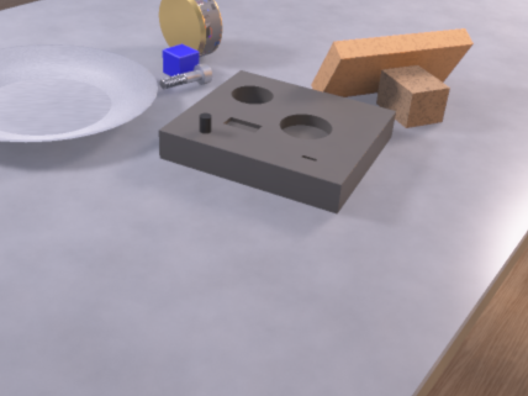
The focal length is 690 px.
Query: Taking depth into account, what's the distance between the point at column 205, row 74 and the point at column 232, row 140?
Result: 17.9 centimetres
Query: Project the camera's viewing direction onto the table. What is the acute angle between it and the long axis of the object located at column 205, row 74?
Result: 48 deg
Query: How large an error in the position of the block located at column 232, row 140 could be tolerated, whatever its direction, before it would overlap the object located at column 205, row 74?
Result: 3.8 centimetres
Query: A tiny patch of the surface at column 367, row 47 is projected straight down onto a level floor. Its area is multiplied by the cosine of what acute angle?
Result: 30 deg
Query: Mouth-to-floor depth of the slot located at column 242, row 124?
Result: 0.5 centimetres
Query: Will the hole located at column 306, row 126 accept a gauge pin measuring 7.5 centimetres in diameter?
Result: No
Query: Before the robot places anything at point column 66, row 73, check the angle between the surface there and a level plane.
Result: 18 deg
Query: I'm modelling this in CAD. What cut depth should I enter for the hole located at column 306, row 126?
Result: 1.3 centimetres
